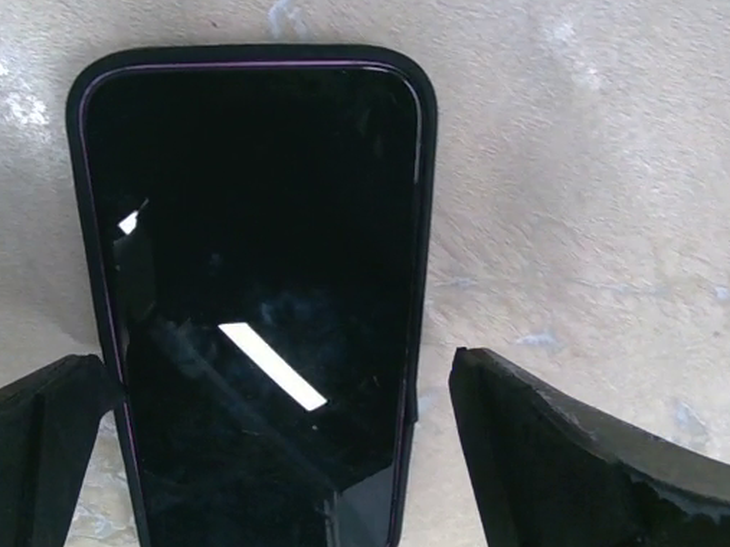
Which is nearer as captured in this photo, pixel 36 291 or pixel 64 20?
pixel 64 20

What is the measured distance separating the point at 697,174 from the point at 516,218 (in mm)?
46

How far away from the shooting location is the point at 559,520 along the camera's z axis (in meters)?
0.096

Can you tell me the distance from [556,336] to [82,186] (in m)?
0.127

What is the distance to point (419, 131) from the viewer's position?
12.9 cm

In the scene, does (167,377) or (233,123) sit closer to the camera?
(233,123)

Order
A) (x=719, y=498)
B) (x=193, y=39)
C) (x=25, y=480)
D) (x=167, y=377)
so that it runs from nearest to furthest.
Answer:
(x=719, y=498) < (x=25, y=480) < (x=193, y=39) < (x=167, y=377)

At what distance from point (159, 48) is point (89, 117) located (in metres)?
0.019

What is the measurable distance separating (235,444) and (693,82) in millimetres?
140

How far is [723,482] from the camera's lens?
0.244 ft

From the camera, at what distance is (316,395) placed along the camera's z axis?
0.511ft

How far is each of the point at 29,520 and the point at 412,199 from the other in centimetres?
9.7

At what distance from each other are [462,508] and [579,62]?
13.7 cm

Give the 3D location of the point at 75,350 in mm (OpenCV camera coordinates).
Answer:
(-74, 20, 151)

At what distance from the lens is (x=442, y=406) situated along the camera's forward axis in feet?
0.589

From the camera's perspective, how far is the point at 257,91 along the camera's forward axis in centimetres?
11.8

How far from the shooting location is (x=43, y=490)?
111 millimetres

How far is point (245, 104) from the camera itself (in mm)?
119

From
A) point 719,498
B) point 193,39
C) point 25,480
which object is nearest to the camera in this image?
point 719,498

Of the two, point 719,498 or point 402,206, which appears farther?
point 402,206

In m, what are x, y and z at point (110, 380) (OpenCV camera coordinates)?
(-0.061, 0.026, 0.143)

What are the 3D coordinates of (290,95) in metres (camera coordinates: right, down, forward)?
(-0.015, -0.035, 0.120)

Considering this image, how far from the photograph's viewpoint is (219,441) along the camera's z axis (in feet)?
0.515
